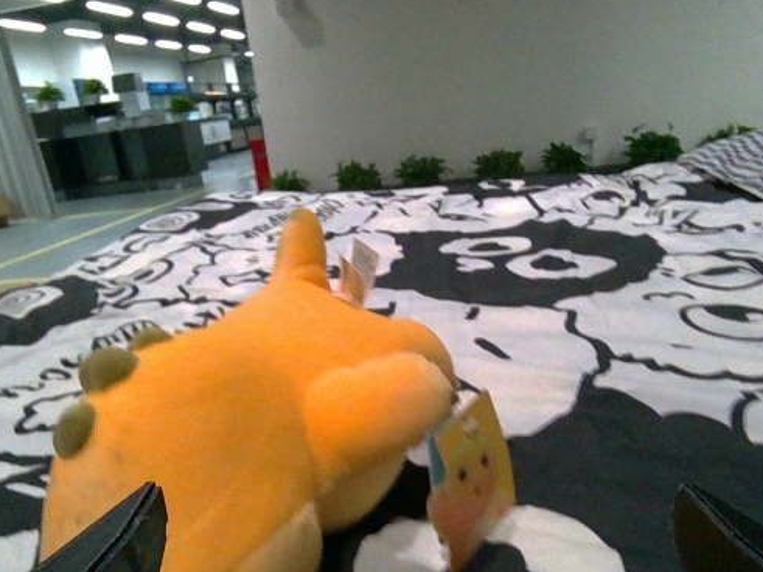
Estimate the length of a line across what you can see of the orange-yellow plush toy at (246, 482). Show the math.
True size ≈ 11.4 cm
Endpoints: (113, 349), (319, 555)
Apparent size = √((319 - 113)² + (555 - 349)²) = 291 px
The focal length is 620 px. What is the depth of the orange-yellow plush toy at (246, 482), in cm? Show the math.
Distance = focal length × true size / apparent size = 620 × 11.4 / 291 = 24.3 cm
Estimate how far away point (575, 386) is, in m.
0.429
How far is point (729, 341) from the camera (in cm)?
46.6
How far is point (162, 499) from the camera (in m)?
0.100
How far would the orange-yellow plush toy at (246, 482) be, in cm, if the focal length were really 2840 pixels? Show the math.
Distance = focal length × true size / apparent size = 2840 × 11.4 / 291 = 111.3 cm
